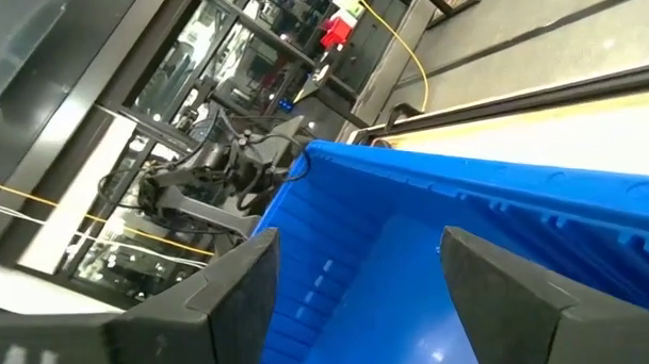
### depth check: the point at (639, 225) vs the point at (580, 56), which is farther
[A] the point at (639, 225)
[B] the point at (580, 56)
B

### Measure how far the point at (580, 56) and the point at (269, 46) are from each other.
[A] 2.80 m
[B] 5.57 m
A

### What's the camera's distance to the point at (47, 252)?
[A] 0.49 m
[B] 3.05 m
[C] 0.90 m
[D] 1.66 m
B

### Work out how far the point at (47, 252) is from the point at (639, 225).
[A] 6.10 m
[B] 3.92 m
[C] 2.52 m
B

